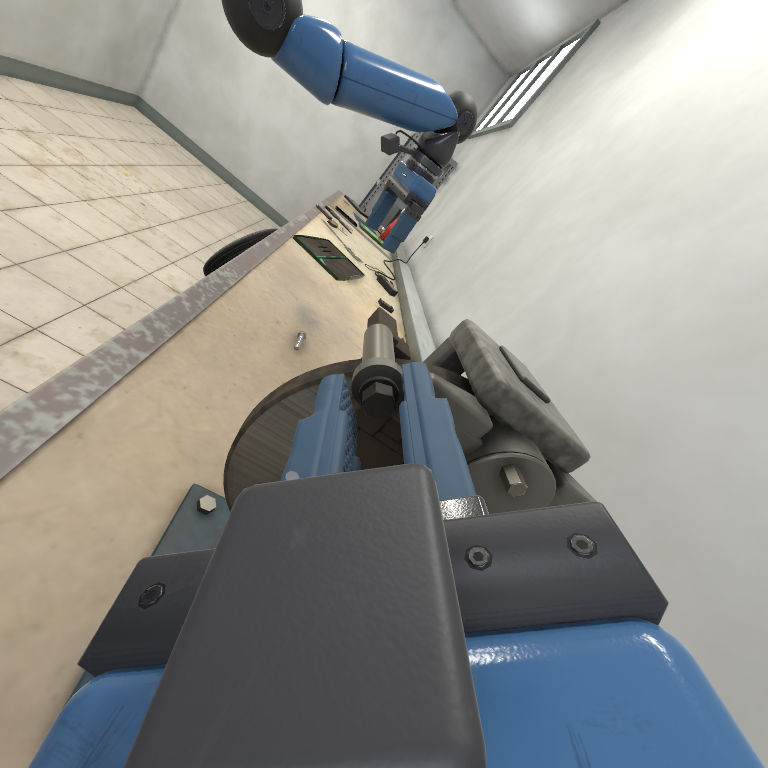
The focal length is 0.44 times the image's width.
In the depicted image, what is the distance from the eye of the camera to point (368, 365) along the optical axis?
0.159 metres

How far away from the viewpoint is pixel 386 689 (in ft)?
0.105

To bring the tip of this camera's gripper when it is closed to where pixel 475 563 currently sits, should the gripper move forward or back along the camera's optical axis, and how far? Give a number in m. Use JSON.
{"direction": "back", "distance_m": 0.096}

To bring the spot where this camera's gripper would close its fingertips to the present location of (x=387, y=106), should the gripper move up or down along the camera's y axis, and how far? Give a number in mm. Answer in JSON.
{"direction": "up", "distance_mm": 424}

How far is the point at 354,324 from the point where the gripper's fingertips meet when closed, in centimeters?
88.5

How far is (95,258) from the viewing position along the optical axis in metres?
1.823

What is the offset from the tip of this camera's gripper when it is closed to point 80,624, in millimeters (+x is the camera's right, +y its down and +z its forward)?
(-204, 158, 87)

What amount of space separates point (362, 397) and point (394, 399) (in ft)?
0.048

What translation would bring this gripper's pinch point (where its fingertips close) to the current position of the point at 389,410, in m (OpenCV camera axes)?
(0.005, 0.006, -0.005)

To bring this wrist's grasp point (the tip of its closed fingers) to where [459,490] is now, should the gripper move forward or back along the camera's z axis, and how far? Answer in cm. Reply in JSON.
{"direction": "back", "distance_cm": 7.0}

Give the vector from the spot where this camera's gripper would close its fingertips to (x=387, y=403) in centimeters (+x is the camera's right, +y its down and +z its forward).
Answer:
(0.4, 0.3, -0.7)

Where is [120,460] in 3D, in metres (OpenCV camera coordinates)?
(-0.245, 0.071, 0.335)

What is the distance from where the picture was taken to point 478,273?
141.2 cm

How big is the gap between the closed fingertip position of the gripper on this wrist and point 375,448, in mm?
71

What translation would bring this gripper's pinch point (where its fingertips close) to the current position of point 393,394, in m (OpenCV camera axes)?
(0.007, 0.000, -0.001)

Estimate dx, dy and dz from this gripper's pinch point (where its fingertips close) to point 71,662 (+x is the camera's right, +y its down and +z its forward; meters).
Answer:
(-0.197, 0.173, 0.072)

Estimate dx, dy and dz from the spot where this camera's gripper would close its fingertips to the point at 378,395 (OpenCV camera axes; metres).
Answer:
(0.000, 0.000, -0.009)

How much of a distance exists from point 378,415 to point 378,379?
15mm

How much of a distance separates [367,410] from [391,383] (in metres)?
0.016

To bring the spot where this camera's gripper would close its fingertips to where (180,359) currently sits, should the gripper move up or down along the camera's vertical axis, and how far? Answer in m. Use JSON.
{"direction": "up", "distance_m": 0.037}
